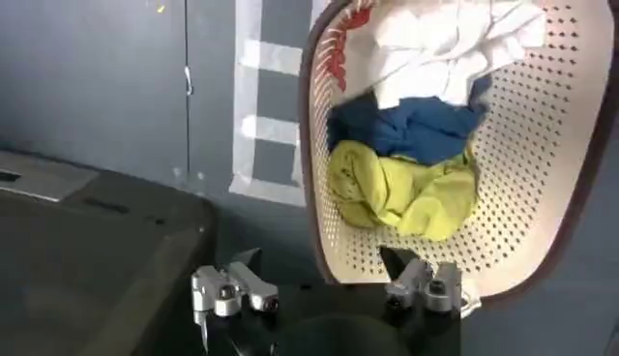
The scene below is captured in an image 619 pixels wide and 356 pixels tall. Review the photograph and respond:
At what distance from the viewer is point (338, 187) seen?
47.6 centimetres

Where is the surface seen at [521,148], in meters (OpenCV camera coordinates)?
(0.283, -0.045, 0.425)

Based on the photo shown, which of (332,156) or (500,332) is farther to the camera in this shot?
(500,332)

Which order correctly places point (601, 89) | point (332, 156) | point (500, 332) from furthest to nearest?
1. point (500, 332)
2. point (332, 156)
3. point (601, 89)

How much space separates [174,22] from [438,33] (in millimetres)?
395

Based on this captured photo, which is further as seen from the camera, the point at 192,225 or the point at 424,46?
the point at 192,225

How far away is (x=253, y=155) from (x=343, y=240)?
9.12 inches

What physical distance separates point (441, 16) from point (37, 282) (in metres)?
0.585

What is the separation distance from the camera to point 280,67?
0.512 metres

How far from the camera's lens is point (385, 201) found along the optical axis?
0.489m

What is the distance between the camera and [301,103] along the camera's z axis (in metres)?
0.304

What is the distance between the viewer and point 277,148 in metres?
0.578

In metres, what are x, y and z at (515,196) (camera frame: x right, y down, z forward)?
(0.286, 0.021, 0.443)

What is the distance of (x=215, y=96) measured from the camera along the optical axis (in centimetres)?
54.3

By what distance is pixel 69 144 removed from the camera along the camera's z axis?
61.8 centimetres

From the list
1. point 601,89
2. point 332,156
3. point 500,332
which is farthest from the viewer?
point 500,332

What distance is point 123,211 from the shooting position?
1.834 feet

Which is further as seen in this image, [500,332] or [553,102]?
[500,332]

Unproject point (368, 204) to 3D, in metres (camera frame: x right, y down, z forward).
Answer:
(0.092, 0.035, 0.502)

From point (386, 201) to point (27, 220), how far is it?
55.9cm

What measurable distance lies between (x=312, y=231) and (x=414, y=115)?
20.7 cm

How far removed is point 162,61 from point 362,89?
337 mm

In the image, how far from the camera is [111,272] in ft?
1.489
